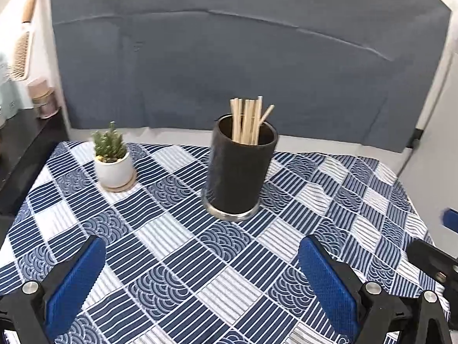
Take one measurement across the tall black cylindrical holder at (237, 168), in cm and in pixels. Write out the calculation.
Real size ≈ 9.4 cm
Opposite edges: (208, 163), (265, 175)
Size in pixels = √((265 − 208)² + (175 − 163)²) = 58 px
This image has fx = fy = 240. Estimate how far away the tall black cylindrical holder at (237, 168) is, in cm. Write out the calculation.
Distance from the camera = focal length × real size / size in pixels = 240 × 9.4 / 58 = 38.9 cm
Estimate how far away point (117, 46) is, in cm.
47.5
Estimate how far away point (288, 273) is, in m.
0.352
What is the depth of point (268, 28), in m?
0.452
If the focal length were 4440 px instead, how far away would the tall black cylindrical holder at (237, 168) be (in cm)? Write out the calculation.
Distance from the camera = focal length × real size / size in pixels = 4440 × 9.4 / 58 = 719.6 cm
